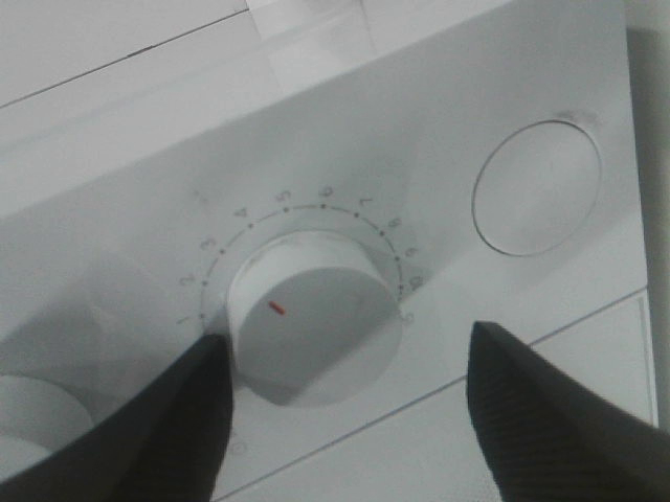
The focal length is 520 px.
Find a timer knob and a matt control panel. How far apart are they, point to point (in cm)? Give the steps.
Timer knob: pixel (314, 328), depth: about 10.7 cm
Matt control panel: pixel (440, 135), depth: about 11.6 cm
Gap across the image: about 4.9 cm
Depth gap = 11.6 - 10.7 = 0.9 cm
Total distance = sqrt(gap across the image^2 + depth gap^2) = sqrt(4.9^2 + 0.9^2) = 5.0 cm
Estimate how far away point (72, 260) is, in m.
0.105
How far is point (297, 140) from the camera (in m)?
0.108
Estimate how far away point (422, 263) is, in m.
0.126
